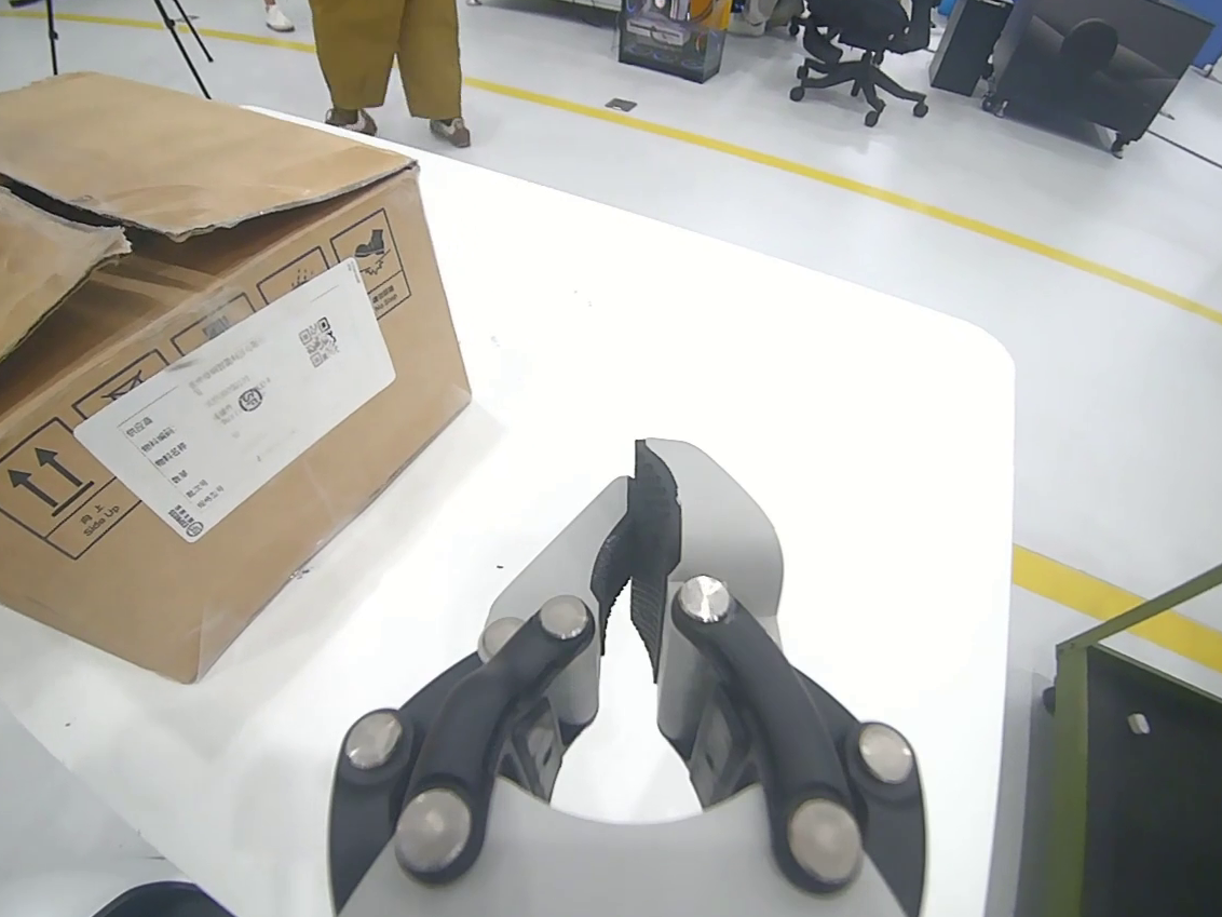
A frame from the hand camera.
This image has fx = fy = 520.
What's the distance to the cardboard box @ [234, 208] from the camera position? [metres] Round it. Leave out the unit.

0.19

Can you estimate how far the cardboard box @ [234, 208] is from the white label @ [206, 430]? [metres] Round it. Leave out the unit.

0.09

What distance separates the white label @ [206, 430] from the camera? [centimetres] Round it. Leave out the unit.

21

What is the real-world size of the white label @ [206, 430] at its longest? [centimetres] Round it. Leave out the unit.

13

